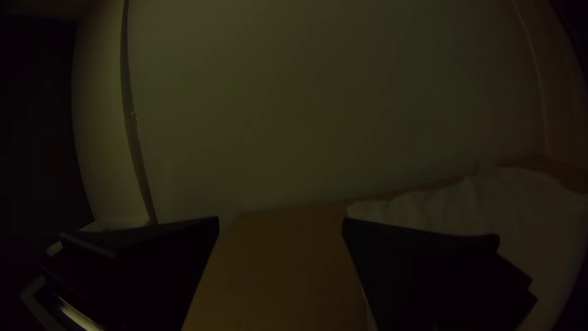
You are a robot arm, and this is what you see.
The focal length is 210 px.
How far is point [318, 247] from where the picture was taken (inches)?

13.0 inches, roughly.

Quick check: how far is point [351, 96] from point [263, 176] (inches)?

12.9 inches

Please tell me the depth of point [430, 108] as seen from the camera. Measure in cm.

It's 48.8 centimetres away.

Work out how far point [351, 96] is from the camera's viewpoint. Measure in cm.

Looks like 51.4 centimetres.

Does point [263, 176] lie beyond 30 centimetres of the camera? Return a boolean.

true

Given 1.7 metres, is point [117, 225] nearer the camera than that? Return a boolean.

true

